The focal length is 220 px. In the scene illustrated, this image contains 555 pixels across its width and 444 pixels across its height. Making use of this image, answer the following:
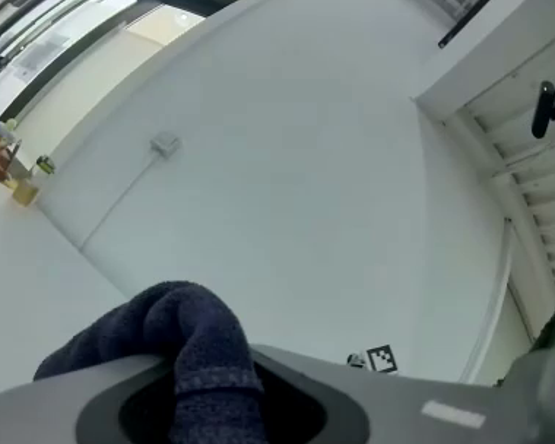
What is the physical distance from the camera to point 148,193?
68.1cm

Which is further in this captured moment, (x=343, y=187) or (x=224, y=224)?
(x=343, y=187)

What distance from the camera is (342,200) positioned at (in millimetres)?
896

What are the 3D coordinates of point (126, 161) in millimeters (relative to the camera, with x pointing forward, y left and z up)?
(676, 545, 239)

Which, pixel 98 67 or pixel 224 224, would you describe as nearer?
pixel 224 224

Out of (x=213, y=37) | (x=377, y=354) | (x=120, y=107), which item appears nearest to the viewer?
(x=377, y=354)

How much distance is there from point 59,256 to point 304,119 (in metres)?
1.03

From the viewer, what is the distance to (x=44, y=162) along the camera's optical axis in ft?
1.47

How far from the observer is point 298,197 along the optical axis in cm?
84.2

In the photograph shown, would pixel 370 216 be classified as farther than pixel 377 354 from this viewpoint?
Yes

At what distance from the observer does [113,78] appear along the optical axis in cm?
105.7

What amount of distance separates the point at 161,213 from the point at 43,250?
0.39 meters

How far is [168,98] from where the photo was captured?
0.78 m

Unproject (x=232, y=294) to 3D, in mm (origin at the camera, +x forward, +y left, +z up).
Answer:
(694, 142, -241)

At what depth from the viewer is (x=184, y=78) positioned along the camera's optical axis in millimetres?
822

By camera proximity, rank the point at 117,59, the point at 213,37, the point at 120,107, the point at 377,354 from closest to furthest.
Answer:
the point at 377,354 → the point at 120,107 → the point at 213,37 → the point at 117,59

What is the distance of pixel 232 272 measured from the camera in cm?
71.1

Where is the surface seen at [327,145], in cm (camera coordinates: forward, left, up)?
(93.8, -22.0, 32.3)

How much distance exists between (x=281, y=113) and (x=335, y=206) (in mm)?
449

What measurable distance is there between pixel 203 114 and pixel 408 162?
97.9 centimetres

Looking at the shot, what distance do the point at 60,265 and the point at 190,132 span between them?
64.7 cm

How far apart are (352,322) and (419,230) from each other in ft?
1.77

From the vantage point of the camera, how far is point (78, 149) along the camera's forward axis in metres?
0.62
